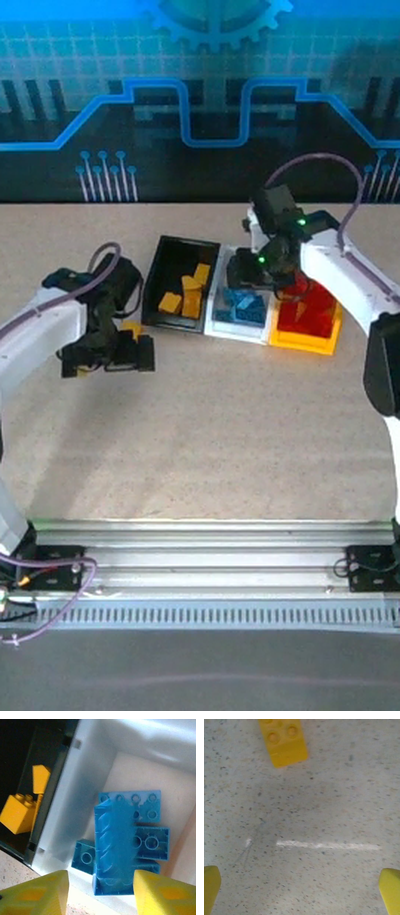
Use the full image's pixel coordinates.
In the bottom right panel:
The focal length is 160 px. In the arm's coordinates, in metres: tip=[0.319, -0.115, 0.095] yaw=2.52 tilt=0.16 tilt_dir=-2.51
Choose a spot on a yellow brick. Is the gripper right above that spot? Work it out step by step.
Yellow brick: at (284, 741)
Where the gripper would land: (295, 824)
Error right in the picture ≈ -0.008 m
Error up in the picture ≈ 0.079 m
Picture right, in the arm's axes = (cos(yaw), sin(yaw)) = (cos(2.52), sin(2.52)) = (-0.813, 0.582)
Picture up, in the arm's axes = (-sin(yaw), cos(yaw)) = (-0.582, -0.813)
Move = error right * picture right + error up * picture up = -0.008 * (-0.813, 0.582) + 0.079 * (-0.582, -0.813) = (-0.039, -0.069) m
Target = tip + move = (0.319, -0.115) + (-0.039, -0.069) = (0.280, -0.184) m
Length of the move = sqrt((-0.039)^2 + (-0.069)^2) = 0.079 m
Lined up (within 0.02 m)? 0.079 >= 0.02, so no
